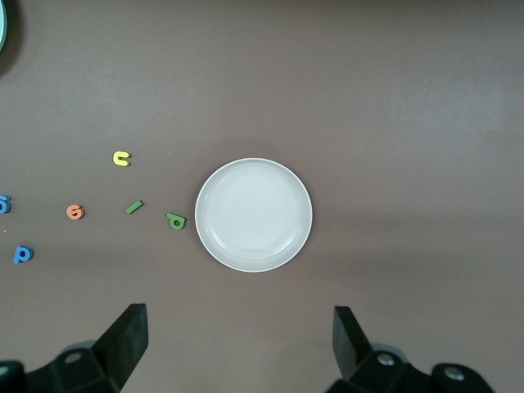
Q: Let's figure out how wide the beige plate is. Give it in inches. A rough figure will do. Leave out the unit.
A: 8
